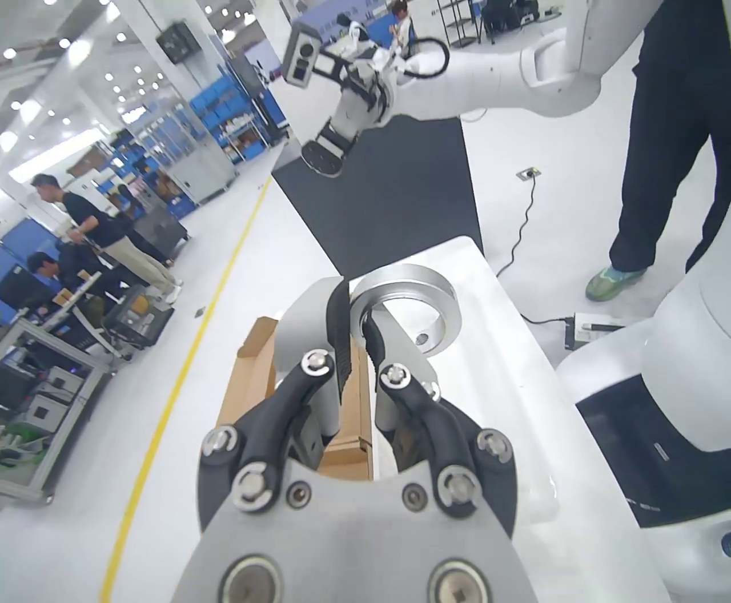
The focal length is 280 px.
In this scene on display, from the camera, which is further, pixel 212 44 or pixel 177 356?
pixel 212 44

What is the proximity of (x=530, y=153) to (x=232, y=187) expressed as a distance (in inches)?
206.69

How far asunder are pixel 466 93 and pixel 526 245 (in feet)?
4.208

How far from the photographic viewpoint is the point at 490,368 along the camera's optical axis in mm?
453

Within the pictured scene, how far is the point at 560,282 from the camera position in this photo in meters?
1.254

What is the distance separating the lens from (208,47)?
5.015 meters

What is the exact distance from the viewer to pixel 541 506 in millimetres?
319

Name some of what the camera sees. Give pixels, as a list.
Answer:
- silver machined metal ring (409,276)

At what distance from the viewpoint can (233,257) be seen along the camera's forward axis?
122.84 inches

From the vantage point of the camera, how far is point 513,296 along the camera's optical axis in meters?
1.319

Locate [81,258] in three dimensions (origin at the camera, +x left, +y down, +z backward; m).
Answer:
(2.807, -0.476, -2.617)

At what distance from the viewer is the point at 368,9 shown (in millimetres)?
4101

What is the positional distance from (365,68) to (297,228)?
8.860ft

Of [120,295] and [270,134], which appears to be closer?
[120,295]

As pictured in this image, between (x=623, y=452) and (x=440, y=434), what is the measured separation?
0.900 m

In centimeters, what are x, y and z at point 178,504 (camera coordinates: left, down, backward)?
(96.7, 107.7, -140.2)

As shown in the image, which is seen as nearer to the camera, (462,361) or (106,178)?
(462,361)

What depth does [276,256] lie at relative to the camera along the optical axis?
2.698 meters
